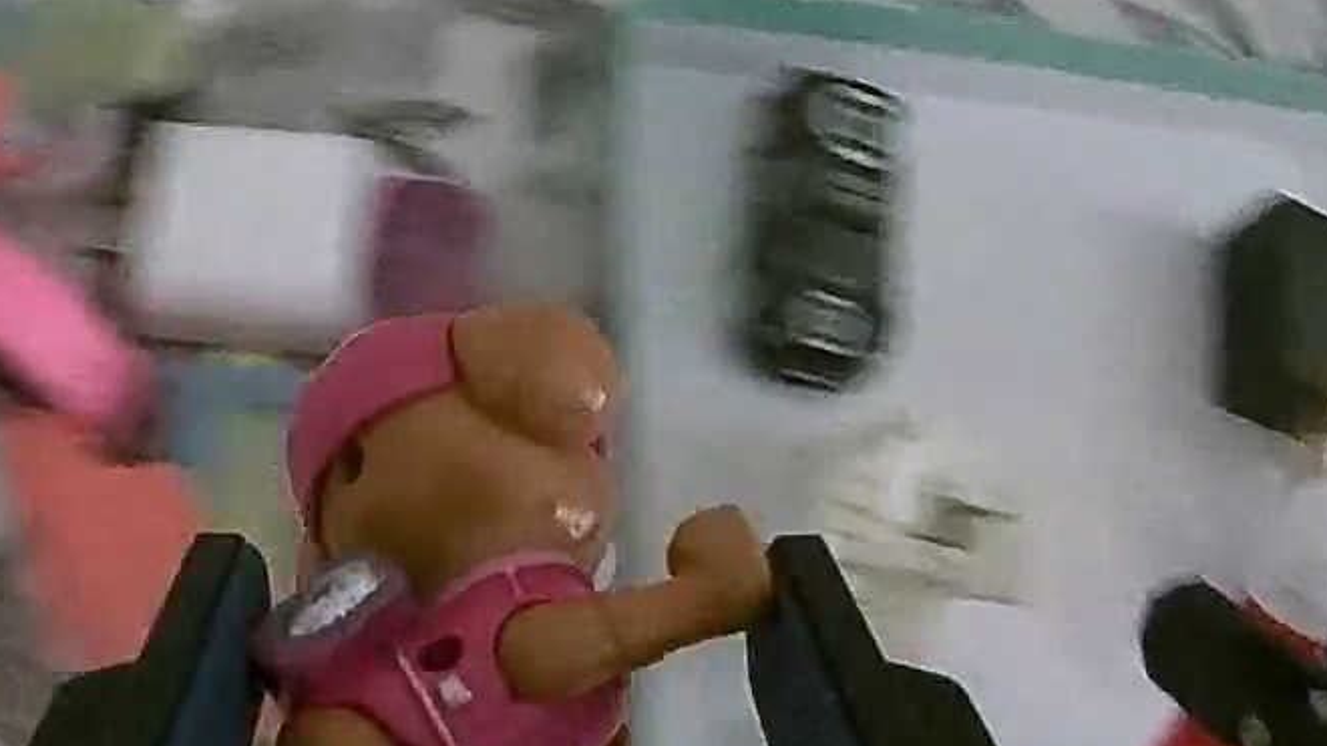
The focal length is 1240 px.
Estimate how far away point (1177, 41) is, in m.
0.33
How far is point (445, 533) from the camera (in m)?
0.11
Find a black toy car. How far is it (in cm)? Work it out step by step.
Pixel: (821, 163)
Opposite edges: (813, 388), (829, 75)
Size in the image = sqrt((829 - 813)^2 + (388 - 75)^2) = 313 px
Physical size: about 6.8 cm
Distance from the camera = focal length * physical size / size in the image = 1240 * 6.8 / 313 = 26.9 cm
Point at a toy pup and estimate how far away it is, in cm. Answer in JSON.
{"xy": [453, 662], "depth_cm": 10.6}
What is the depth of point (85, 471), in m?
0.21
